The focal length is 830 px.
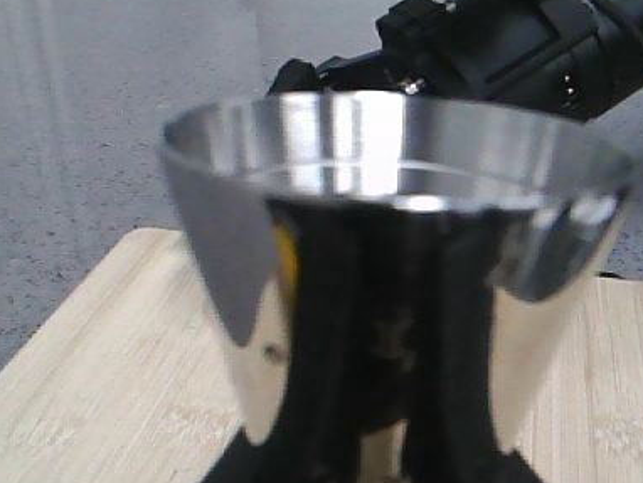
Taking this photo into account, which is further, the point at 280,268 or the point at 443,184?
the point at 443,184

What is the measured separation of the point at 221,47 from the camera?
611 millimetres

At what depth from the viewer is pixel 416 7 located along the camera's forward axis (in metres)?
0.280

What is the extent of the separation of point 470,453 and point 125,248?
268 millimetres

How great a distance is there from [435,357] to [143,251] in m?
0.270

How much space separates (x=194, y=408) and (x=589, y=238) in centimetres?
16.4

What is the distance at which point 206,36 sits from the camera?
2.085 ft

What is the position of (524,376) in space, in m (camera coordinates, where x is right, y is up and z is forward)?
(0.019, -0.012, 0.075)

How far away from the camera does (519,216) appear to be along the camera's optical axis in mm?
60

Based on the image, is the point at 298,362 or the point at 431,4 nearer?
the point at 298,362

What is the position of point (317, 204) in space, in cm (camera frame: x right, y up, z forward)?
(0.0, 0.3, 5.7)

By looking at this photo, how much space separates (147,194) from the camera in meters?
0.408

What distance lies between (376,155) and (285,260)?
44 millimetres

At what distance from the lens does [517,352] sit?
71mm

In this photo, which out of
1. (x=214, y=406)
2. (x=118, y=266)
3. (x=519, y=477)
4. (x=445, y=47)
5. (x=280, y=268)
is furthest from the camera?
(x=118, y=266)

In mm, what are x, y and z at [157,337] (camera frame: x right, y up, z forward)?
(-54, -31, 277)

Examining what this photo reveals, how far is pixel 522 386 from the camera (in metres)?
0.076

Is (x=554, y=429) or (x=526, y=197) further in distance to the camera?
(x=554, y=429)

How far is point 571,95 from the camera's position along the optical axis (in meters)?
0.276

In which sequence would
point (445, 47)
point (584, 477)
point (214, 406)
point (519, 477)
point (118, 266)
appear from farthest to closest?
point (118, 266), point (445, 47), point (214, 406), point (584, 477), point (519, 477)

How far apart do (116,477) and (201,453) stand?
0.073 feet

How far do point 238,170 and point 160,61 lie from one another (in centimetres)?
51.5

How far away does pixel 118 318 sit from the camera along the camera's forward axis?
0.941 feet
